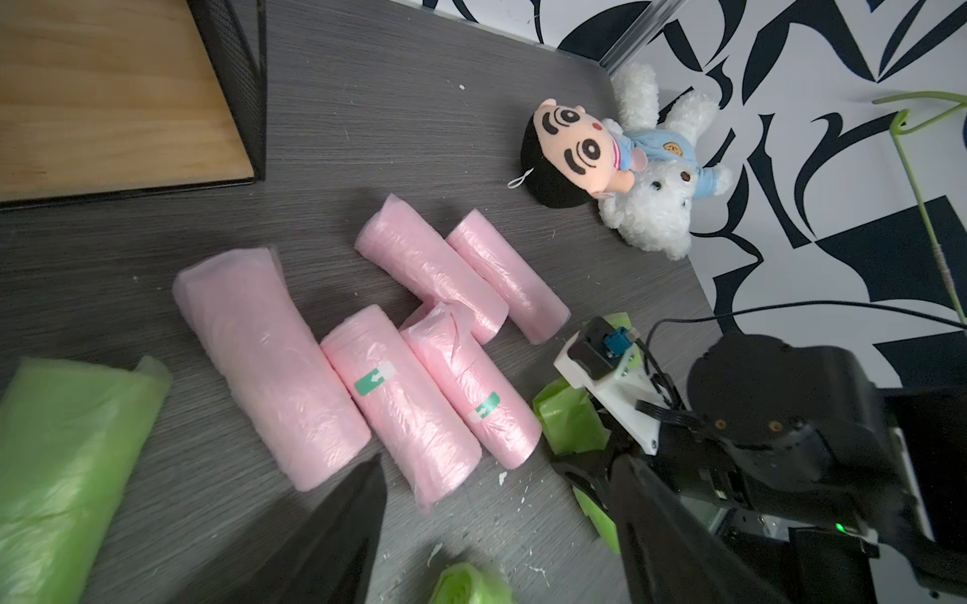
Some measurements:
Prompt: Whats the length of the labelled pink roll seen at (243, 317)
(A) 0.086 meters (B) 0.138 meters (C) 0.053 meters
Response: (B)

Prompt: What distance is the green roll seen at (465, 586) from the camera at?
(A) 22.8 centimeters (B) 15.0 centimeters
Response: (A)

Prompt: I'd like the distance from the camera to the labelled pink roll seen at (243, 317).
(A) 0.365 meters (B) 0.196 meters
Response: (B)

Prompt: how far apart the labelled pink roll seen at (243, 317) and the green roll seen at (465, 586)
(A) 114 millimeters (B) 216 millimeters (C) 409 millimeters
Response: (B)

